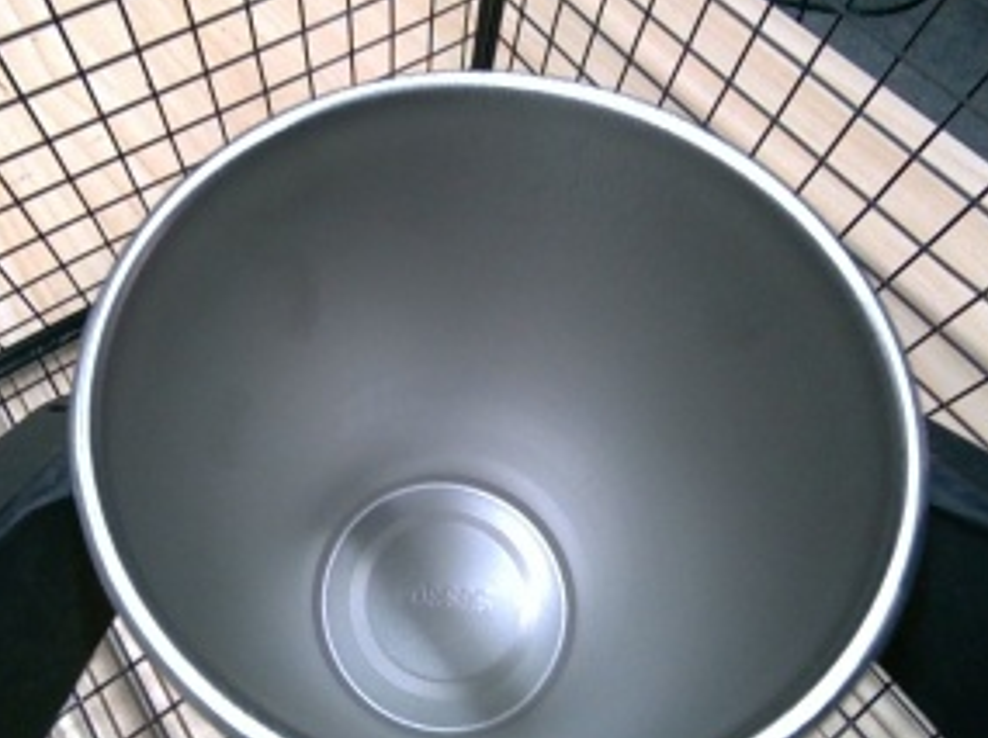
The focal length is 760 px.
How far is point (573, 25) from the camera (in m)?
0.28
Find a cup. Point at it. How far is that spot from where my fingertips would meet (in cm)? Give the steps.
Where the fingertips would meet: pixel (450, 403), depth ≈ 11.2 cm
Cup: pixel (490, 414), depth ≈ 12.5 cm
Ahead = object depth - fingertip depth = 12.5 - 11.2 = 1.3 cm
Right of the fingertips ≈ 0.8 cm
Down from the fingertips ≈ 0.2 cm
Total distance = √(ahead² + right² + down²) = √(1.3² + 0.8² + 0.2²) = 1.5 cm
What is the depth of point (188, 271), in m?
0.08
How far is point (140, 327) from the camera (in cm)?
7.4
